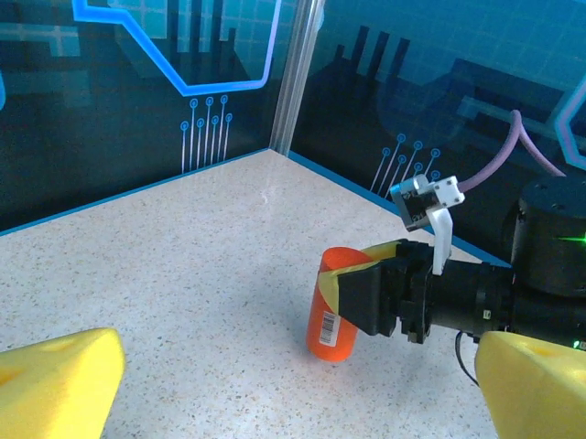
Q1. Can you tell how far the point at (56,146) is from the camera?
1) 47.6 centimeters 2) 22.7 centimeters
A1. 1) 47.6 centimeters

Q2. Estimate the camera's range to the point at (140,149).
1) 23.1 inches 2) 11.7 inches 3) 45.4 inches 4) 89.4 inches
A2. 1) 23.1 inches

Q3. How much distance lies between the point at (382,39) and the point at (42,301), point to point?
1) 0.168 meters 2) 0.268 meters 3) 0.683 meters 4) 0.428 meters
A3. 3) 0.683 meters

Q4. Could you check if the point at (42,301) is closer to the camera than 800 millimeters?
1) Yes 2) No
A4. 1) Yes

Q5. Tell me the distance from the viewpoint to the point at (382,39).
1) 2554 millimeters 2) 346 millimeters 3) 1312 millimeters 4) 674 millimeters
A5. 4) 674 millimeters

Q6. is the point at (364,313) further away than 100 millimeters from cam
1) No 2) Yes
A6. 2) Yes

